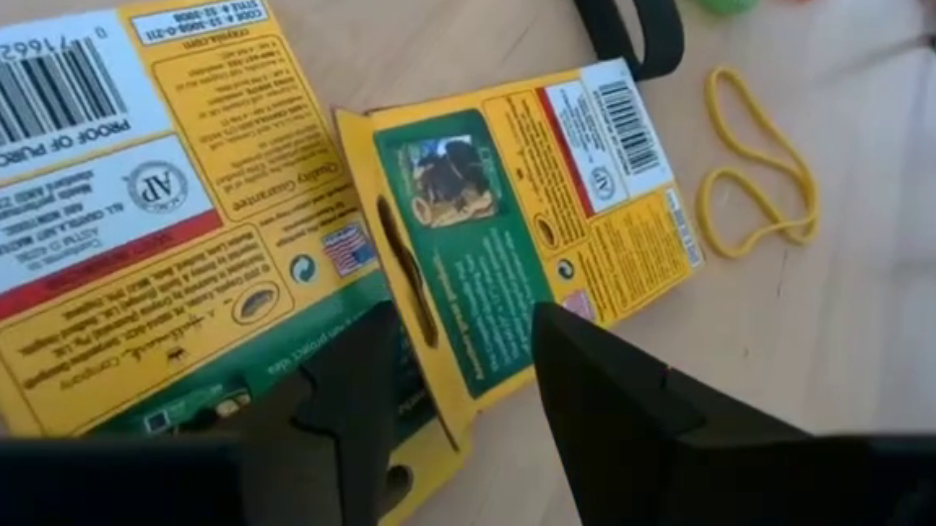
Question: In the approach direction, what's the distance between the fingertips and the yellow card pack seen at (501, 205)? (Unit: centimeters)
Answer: 2.6 centimeters

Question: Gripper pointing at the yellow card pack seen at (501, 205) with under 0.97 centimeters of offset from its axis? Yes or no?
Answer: no

